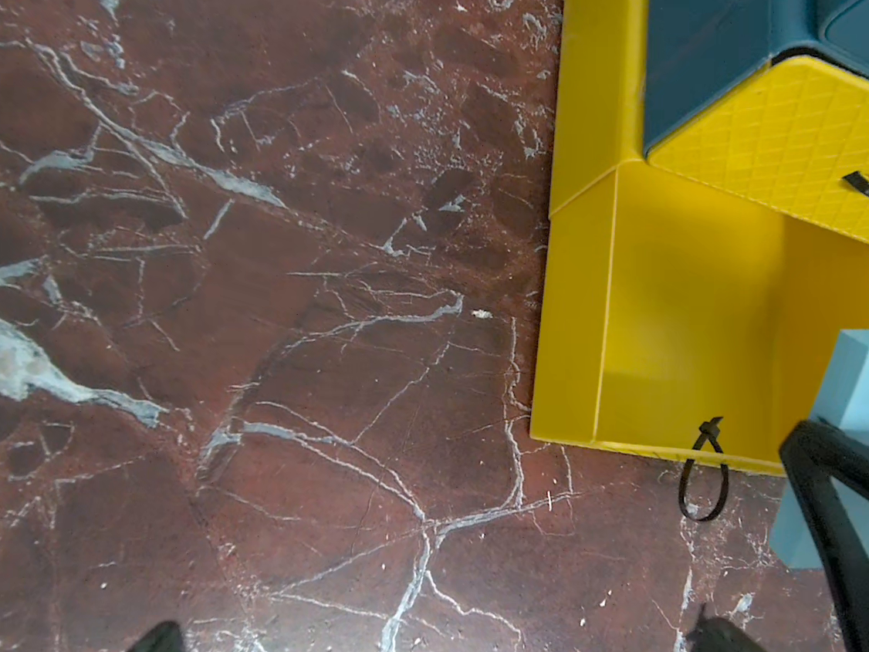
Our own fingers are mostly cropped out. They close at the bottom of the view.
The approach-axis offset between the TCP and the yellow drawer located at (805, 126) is 14.4 cm.
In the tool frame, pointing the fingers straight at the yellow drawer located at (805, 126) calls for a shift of 13.6 cm right and 7.0 cm up.
